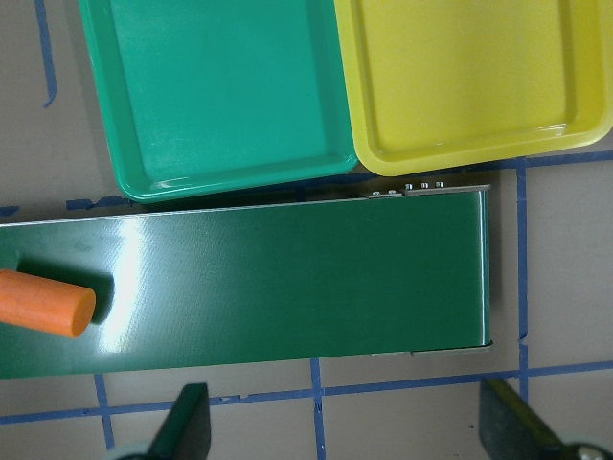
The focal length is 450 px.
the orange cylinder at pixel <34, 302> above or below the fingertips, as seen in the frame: Above.
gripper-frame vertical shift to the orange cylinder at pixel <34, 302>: Down: 1.3 in.
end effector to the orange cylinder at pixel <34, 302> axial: 9.2 in.
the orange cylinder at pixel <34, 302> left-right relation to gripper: Left.
